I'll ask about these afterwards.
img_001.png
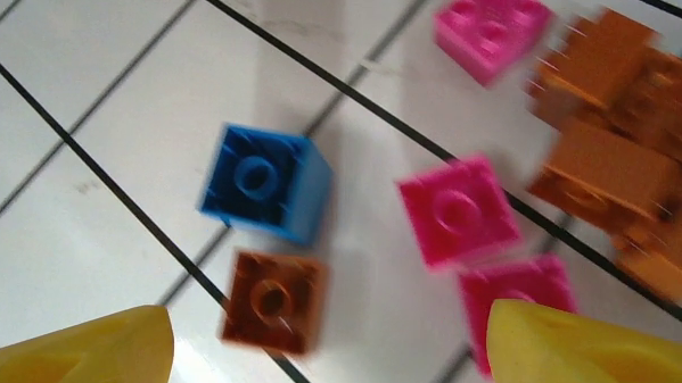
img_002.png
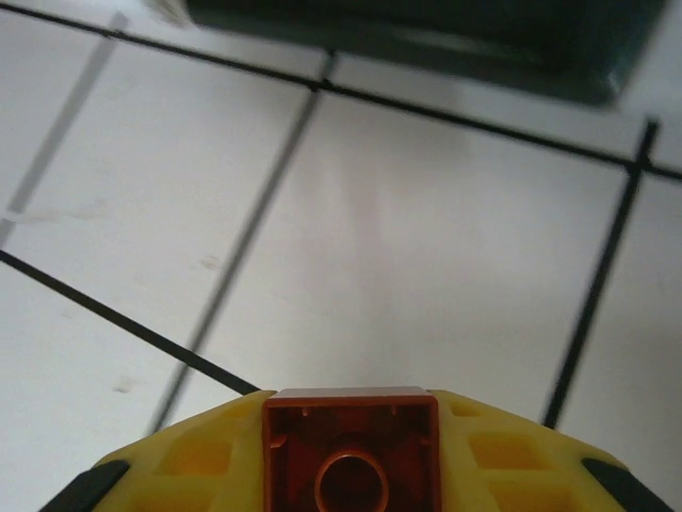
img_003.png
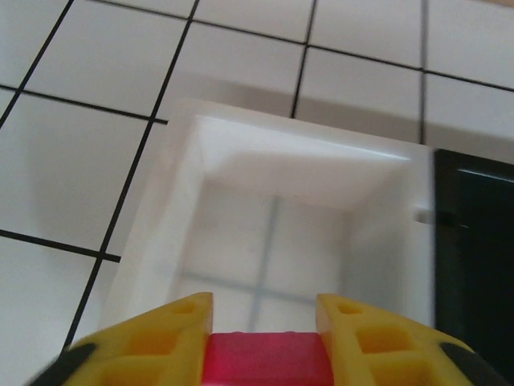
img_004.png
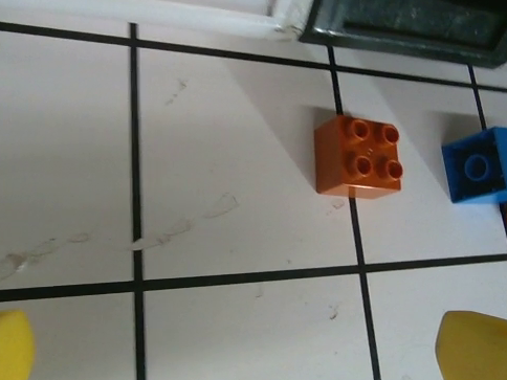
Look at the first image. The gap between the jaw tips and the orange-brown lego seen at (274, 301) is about three inches.
